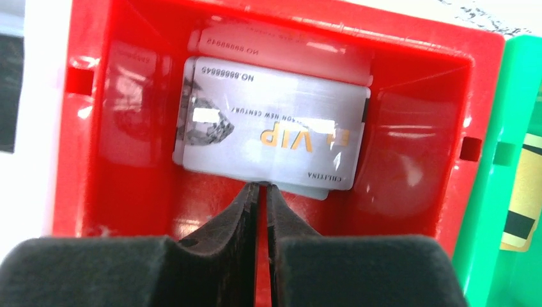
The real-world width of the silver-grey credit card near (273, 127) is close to 5.5cm.
